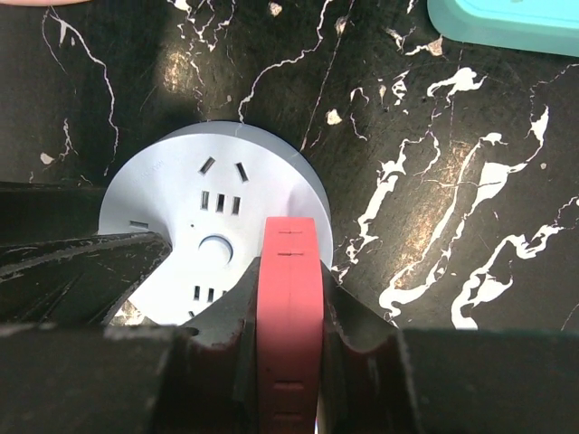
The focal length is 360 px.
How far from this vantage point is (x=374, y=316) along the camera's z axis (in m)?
0.087

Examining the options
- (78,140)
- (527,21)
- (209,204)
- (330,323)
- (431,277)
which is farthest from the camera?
(431,277)

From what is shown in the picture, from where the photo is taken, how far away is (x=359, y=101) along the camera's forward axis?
0.501ft

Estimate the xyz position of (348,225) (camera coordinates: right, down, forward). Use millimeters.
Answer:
(28, 2, 176)

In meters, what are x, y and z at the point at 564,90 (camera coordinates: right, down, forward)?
(0.115, -0.055, 0.148)

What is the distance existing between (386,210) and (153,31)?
129mm

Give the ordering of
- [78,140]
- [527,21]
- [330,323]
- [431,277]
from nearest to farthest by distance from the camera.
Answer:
[330,323]
[527,21]
[78,140]
[431,277]

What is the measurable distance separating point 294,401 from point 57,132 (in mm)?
156

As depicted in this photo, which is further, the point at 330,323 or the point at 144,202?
the point at 144,202

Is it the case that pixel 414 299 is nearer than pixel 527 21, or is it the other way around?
pixel 527 21

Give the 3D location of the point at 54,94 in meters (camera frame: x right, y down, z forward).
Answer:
(-0.106, -0.056, 0.155)

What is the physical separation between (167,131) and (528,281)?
7.77 inches

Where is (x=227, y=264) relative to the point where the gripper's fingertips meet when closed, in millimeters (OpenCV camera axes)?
(-26, -1, 3)

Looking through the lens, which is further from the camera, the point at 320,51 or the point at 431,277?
the point at 431,277

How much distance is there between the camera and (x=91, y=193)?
15.4 centimetres

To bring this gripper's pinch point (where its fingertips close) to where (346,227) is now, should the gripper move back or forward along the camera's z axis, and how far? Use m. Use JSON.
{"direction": "forward", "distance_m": 0.027}

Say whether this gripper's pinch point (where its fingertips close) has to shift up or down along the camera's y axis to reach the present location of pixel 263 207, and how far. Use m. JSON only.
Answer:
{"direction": "up", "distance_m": 0.025}

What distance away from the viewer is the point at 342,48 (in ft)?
0.474

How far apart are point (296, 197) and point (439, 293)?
0.104m

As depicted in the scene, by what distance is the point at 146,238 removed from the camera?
0.450ft

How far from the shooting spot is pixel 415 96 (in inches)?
5.95

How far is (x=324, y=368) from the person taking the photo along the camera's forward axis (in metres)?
0.092

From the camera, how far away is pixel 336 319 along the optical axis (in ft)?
0.275

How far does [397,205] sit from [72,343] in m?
0.156

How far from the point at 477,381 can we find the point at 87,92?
0.583ft

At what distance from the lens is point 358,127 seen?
0.157m

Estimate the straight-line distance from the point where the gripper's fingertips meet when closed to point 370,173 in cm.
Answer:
5.8
